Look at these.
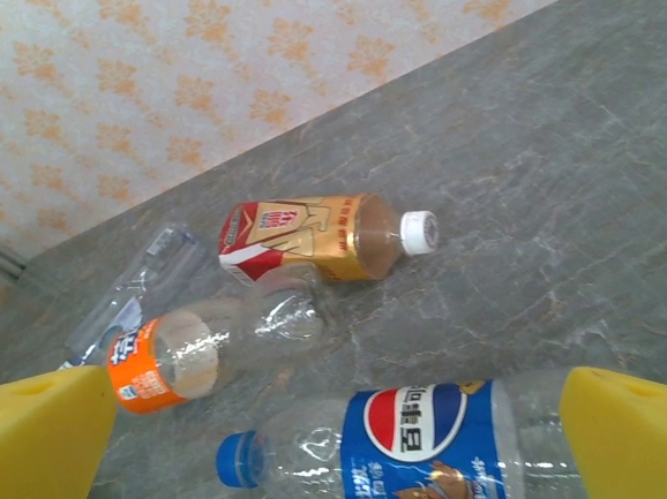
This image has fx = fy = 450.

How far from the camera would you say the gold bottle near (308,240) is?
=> 332 mm
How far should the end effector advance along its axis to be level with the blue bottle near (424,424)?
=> 78 mm
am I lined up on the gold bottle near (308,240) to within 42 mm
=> no
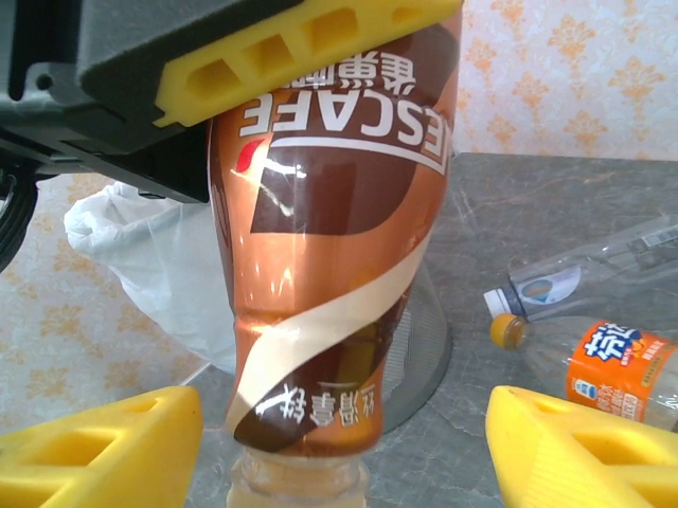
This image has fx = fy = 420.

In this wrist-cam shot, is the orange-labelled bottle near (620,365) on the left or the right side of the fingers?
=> right
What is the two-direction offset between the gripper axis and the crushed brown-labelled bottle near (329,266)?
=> left 3 mm, up 39 mm
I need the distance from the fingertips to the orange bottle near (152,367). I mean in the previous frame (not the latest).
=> 272 mm
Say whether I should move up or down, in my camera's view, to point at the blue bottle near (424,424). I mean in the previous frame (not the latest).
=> down
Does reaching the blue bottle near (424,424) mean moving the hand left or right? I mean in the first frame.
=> right
